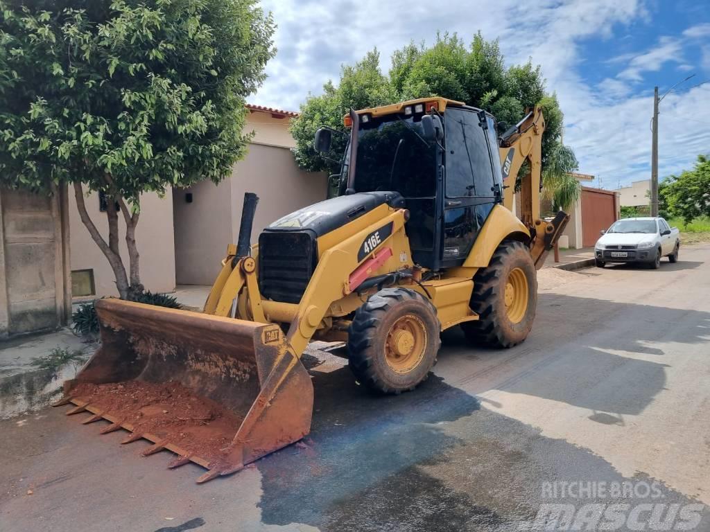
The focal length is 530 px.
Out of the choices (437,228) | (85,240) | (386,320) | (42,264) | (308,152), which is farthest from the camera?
(308,152)

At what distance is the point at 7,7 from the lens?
531 cm

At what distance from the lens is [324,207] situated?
5.37 metres

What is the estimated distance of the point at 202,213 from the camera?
12211 mm

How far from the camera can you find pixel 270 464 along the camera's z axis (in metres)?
3.69

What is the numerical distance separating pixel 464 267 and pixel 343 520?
371cm

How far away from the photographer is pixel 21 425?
15.6ft

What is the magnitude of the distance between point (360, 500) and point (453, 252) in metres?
3.39

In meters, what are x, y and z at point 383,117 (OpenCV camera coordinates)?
(0.33, -1.73, 6.15)

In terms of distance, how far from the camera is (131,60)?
564 cm

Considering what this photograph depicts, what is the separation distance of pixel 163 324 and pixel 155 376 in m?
0.64

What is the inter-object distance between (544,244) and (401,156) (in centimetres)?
318

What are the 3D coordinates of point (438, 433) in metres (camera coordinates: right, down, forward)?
(0.66, 1.32, 4.16)

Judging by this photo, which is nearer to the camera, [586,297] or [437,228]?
[437,228]

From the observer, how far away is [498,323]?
6301mm

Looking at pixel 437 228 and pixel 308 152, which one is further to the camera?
pixel 308 152

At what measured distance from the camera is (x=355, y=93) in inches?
445

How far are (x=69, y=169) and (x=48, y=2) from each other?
1.71 metres

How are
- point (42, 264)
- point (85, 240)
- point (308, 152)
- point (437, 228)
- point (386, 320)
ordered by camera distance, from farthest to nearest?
point (308, 152) → point (85, 240) → point (42, 264) → point (437, 228) → point (386, 320)

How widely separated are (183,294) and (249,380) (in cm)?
701

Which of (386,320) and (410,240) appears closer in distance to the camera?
(386,320)

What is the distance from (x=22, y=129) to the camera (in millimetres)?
5492

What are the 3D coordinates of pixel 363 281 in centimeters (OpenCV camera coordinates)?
(8, 15, 519)
